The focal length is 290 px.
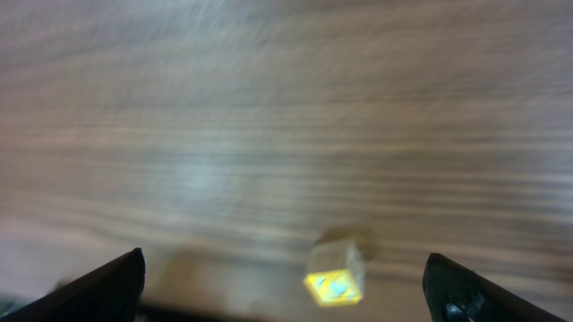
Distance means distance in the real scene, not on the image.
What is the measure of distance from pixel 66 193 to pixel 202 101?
0.636ft

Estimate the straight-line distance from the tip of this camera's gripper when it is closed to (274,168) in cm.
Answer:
10.4

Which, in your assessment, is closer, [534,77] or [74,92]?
[534,77]

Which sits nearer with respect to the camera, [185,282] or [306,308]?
[306,308]

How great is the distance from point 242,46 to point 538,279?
0.23 metres

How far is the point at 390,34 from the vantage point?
13.7 cm

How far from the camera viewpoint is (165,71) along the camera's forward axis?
7.13 inches

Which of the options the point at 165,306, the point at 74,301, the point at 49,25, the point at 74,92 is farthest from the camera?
the point at 165,306

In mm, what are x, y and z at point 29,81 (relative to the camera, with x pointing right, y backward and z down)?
(-192, -217, -59)

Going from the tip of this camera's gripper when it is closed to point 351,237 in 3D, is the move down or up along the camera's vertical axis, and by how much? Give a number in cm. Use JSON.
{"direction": "down", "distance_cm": 2.0}

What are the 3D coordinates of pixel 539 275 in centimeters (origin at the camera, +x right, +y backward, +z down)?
(15.8, -17.7, 7.1)

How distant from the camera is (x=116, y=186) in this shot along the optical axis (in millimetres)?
250

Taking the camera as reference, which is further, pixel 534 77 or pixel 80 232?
pixel 80 232

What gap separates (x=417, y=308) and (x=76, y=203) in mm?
318

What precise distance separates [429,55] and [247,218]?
0.16m

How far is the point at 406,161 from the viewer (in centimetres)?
16.6

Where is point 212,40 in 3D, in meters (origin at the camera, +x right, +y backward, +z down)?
(-0.040, -0.163, -0.067)

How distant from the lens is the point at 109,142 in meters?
0.23

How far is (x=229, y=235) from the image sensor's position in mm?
240

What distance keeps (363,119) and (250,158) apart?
78mm

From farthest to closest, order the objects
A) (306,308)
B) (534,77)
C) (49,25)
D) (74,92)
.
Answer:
(306,308)
(74,92)
(49,25)
(534,77)

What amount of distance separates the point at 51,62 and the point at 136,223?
0.15m

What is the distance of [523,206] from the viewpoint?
15.9 cm

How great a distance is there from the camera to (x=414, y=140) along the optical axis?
159 millimetres

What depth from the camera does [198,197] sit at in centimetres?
22.8

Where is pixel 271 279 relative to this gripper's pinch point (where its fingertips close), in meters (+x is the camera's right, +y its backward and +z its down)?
(-0.010, -0.159, 0.070)

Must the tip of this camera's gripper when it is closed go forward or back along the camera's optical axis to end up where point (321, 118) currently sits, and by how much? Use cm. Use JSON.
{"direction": "forward", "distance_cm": 7.3}
